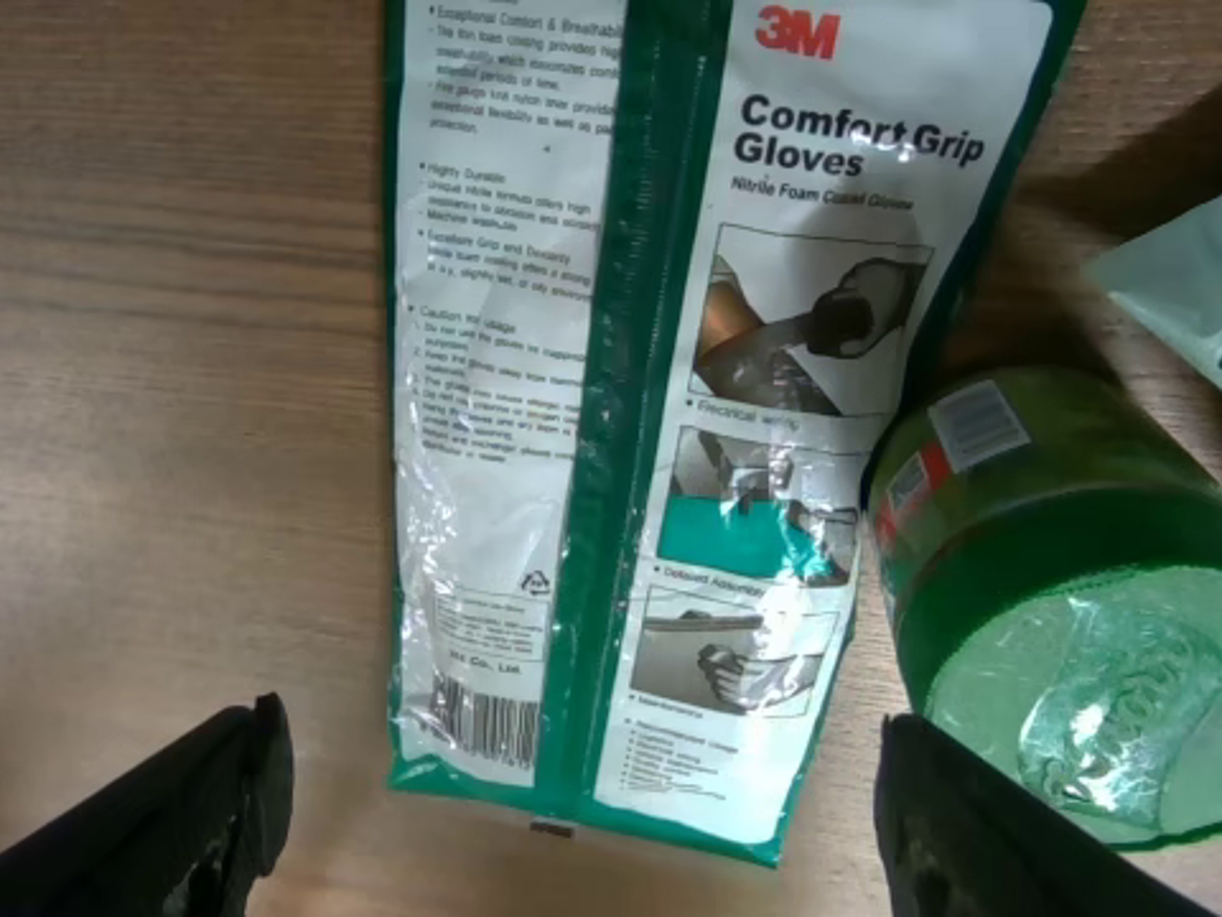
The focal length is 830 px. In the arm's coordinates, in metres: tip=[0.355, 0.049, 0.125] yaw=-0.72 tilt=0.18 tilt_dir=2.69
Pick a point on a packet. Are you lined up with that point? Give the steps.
Packet: at (698, 177)
Where the gripper would land: (653, 379)
Error right in the image ≈ 0.008 m
Error up in the image ≈ 0.047 m
Image right, in the arm's axes = (cos(yaw), sin(yaw)) = (cos(-0.72), sin(-0.72)) = (0.752, -0.659)
Image up, in the arm's axes = (-sin(yaw), cos(yaw)) = (0.659, 0.752)
Move = error right * image right + error up * image up = 0.008 * (0.752, -0.659) + 0.047 * (0.659, 0.752) = (0.037, 0.030) m
New position = tip + move = (0.355, 0.049) + (0.037, 0.030) = (0.392, 0.079) m
Length of the move = sqrt(0.037^2 + 0.030^2) = 0.048 m
Lined up (within 0.02 m)? 0.048 >= 0.02, so no
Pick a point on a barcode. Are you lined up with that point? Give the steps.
Barcode: at (973, 421)
Where the gripper would land: (653, 379)
Error right in the image ≈ 0.068 m
Error up in the image ≈ 0.003 m
Image right, in the arm's axes = (cos(yaw), sin(yaw)) = (cos(-0.72), sin(-0.72)) = (0.752, -0.659)
Image up, in the arm's axes = (-sin(yaw), cos(yaw)) = (0.659, 0.752)
Move = error right * image right + error up * image up = 0.068 * (0.752, -0.659) + 0.003 * (0.659, 0.752) = (0.053, -0.043) m
New position = tip + move = (0.355, 0.049) + (0.053, -0.043) = (0.408, 0.006) m
Length of the move = sqrt(0.053^2 + (-0.043)^2) = 0.068 m
Lined up (within 0.02 m)? 0.068 >= 0.02, so no
